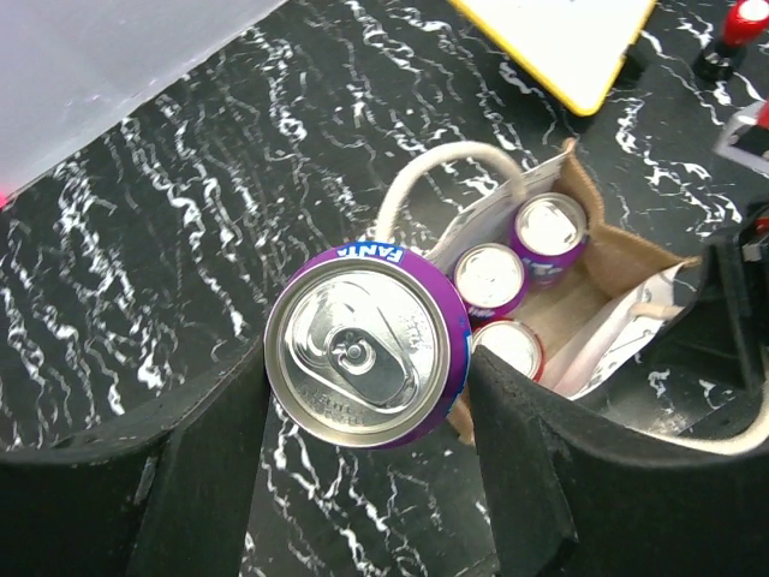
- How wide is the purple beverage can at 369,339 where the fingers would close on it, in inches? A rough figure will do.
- approximately 2 in
